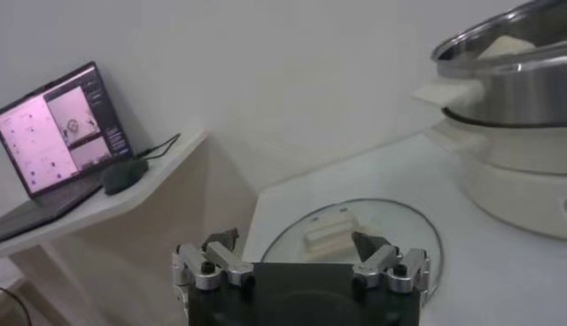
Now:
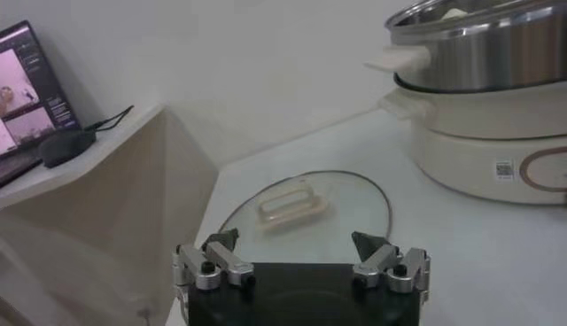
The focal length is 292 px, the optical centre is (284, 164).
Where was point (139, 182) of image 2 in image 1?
[183, 205]
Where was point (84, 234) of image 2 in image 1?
[131, 253]
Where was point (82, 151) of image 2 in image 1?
[138, 180]
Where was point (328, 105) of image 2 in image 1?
[367, 131]
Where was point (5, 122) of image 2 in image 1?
[70, 151]
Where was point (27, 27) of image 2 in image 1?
[93, 67]
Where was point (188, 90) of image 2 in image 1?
[230, 118]
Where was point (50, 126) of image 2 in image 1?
[107, 153]
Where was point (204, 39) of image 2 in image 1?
[247, 70]
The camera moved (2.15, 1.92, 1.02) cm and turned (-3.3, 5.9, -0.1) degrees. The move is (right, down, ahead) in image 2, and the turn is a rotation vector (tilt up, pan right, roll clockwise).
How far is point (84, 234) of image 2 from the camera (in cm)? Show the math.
Same point in image 1: (131, 253)
Lens distortion: small
Corrected for the turn = (131, 253) rotated by (3.3, -5.9, 0.1) degrees = (93, 240)
Disparity in x = 93 - 84 = 9 px, too small to triangulate
Estimated depth ≈ 85.5 cm
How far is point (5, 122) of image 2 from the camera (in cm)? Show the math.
Same point in image 1: (70, 151)
Lens distortion: small
Corrected for the turn = (70, 151) rotated by (3.3, -5.9, 0.1) degrees = (19, 132)
Disparity in x = 19 - 5 = 14 px
Pixels from centre = 19 - 284 = -265 px
Depth = (focal length × move right - pixels from centre × move ahead) / disparity = (292 × 2.15 - (-265) × 1.02) / 14 = (627.8 - (-270.3)) / 14 = 898.1 / 14 = 64.2 cm
